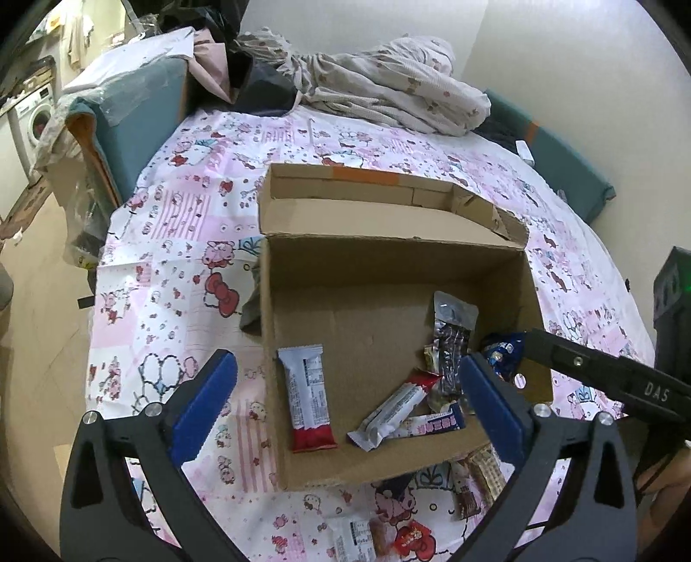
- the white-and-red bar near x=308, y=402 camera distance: 0.228m
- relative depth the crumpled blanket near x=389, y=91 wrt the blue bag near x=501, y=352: 0.490m
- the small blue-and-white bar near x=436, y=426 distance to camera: 0.223m
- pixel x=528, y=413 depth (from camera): 0.062m
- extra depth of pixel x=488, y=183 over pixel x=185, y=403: 0.583m
